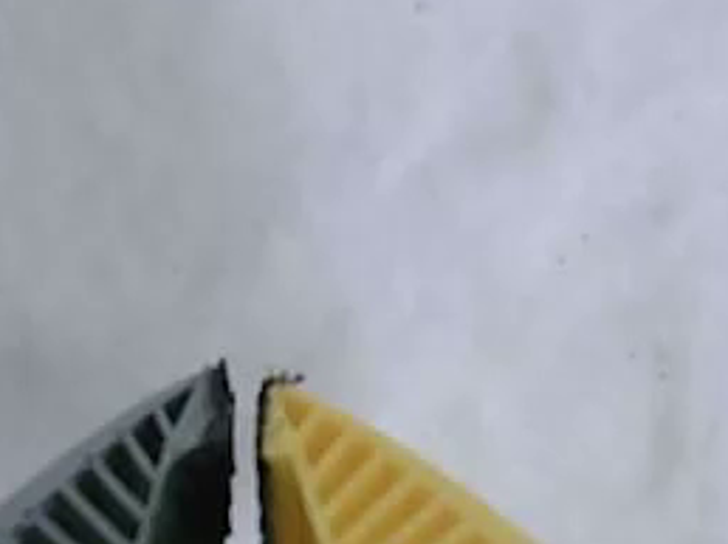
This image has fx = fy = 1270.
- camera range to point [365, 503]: 0.117 metres.
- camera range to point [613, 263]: 0.154 metres.
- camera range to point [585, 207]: 0.154 metres.
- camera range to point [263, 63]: 0.150 metres.
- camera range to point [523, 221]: 0.153 metres.
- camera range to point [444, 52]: 0.152 metres.
